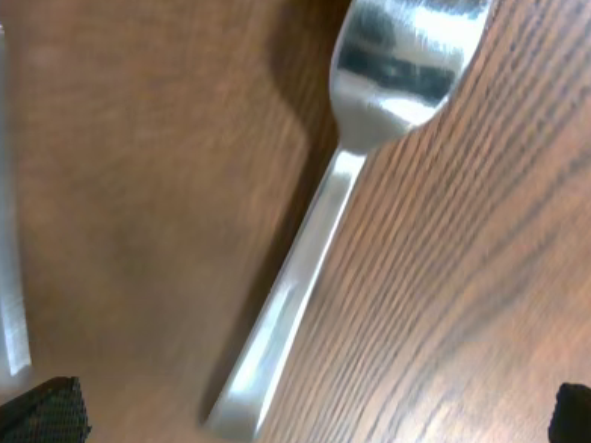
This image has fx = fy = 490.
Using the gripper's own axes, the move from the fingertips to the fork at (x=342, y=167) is 1 cm to the right, 3 cm up and 5 cm forward.
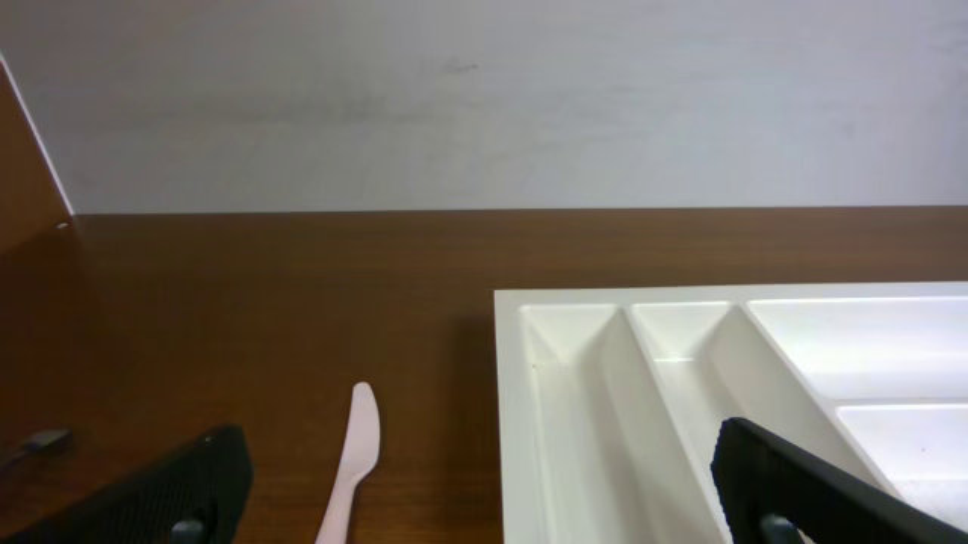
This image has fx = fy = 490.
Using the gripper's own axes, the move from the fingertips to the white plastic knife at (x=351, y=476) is 8 cm to the left, 16 cm down and 13 cm forward.
